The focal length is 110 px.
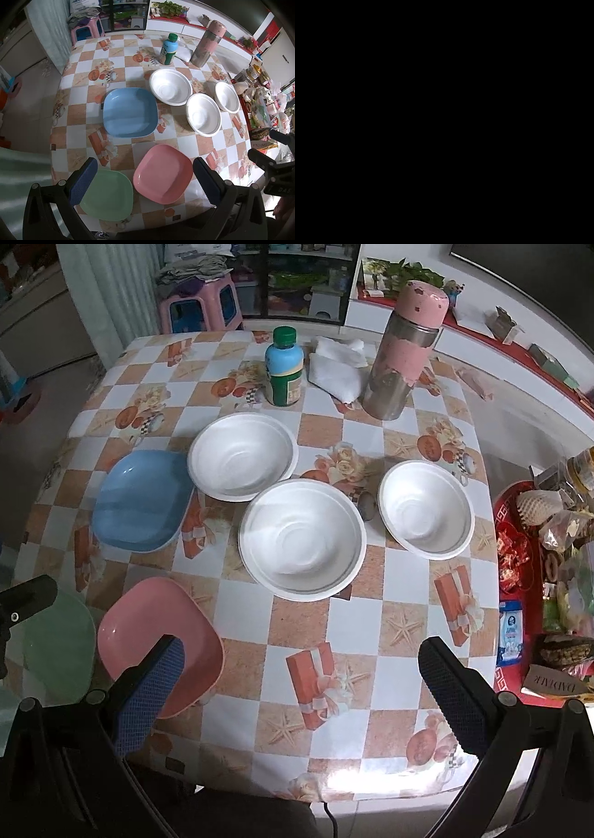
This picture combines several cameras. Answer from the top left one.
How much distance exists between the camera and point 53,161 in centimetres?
23.5

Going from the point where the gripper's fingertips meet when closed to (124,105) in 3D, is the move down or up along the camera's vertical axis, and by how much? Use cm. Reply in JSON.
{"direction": "up", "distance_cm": 9.3}

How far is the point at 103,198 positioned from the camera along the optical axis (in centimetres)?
23.0

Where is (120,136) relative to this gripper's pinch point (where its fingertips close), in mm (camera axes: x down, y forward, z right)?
(-9, 151, -60)

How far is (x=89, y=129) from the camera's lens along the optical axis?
0.281 m

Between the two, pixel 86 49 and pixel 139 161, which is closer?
pixel 139 161

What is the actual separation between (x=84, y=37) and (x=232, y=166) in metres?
1.821

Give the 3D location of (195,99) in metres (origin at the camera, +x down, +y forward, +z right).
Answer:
(-0.079, 0.303, 0.150)

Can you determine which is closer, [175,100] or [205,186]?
[205,186]

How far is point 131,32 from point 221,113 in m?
1.591

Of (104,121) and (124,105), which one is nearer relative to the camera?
(104,121)

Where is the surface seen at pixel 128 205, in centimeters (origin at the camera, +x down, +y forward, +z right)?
(19.2, 22.4, -3.9)

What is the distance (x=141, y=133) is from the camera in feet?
0.929

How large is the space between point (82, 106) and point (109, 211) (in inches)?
11.84

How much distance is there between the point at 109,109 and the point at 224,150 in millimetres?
386

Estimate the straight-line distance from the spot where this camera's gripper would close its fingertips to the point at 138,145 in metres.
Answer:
0.157

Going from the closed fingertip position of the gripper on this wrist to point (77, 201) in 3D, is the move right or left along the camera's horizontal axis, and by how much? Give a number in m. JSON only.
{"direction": "left", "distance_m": 0.051}

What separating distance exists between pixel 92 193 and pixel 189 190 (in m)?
0.261

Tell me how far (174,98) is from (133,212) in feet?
1.154

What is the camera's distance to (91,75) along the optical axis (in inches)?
12.86

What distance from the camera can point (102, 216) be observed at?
0.202m

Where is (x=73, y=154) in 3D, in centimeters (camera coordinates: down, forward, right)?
(7.6, 25.4, -19.2)

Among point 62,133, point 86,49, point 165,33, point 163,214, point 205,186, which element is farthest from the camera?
point 165,33

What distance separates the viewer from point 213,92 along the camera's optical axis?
1.210 feet

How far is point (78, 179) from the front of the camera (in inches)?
2.67

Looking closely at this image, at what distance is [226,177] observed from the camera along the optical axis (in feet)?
0.929

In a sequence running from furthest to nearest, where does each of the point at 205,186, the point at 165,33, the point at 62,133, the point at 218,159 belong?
the point at 165,33
the point at 218,159
the point at 62,133
the point at 205,186
